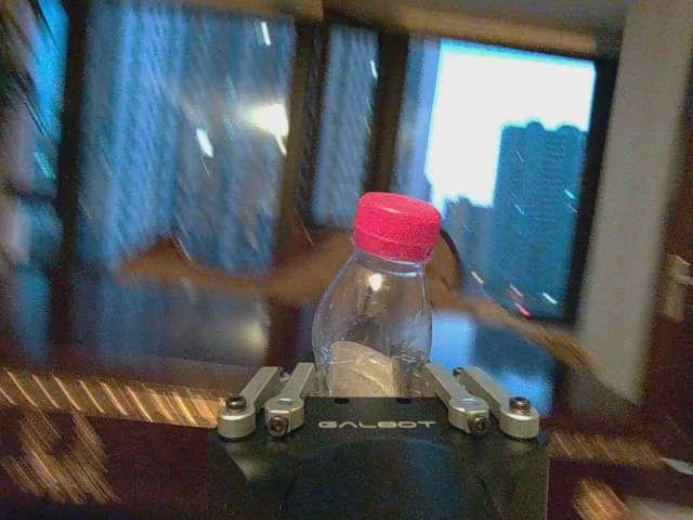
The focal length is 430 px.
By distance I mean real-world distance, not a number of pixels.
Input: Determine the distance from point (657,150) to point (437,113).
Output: Approximately 127 cm
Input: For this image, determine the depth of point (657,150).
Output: Approximately 169 cm
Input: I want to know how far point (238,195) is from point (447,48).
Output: Approximately 159 cm
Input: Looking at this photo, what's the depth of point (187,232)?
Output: Approximately 266 cm
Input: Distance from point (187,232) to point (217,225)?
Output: Approximately 19 cm
